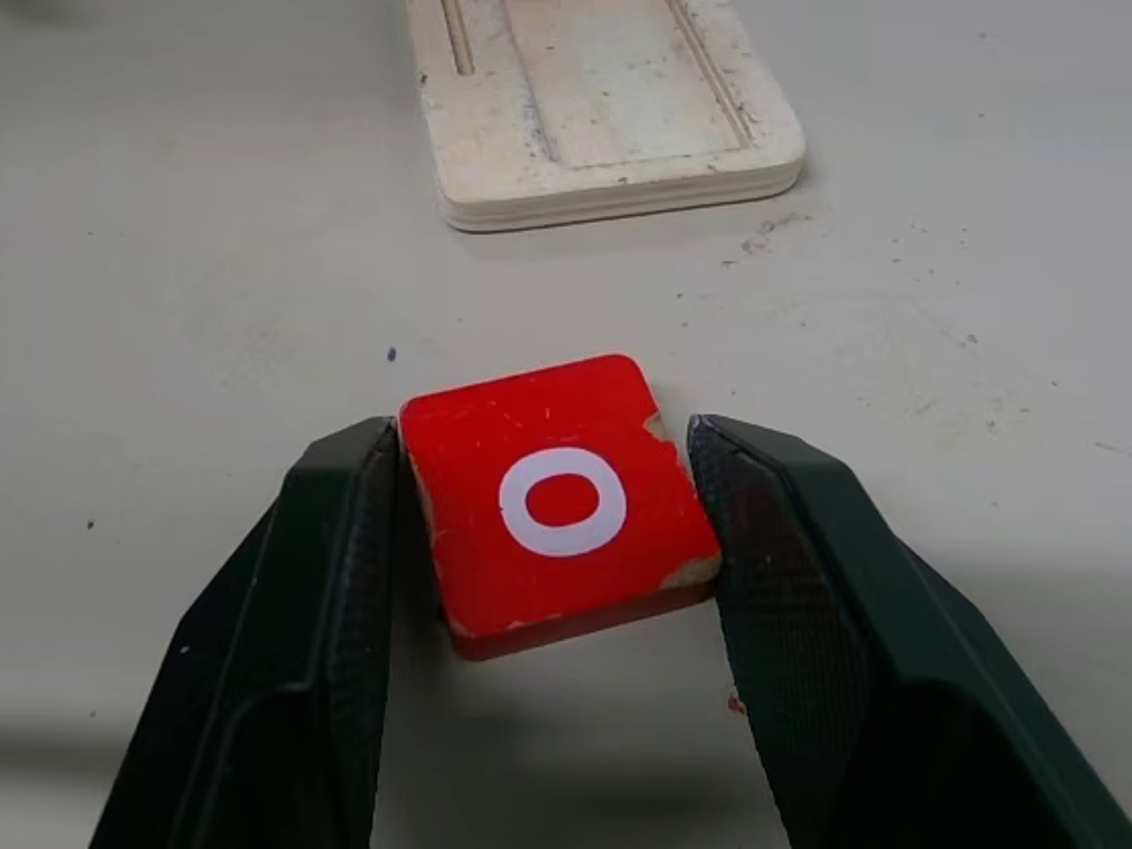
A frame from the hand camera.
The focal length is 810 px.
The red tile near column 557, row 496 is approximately 1.2 inches in width.
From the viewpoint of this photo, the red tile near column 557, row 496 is 3.7 inches away.
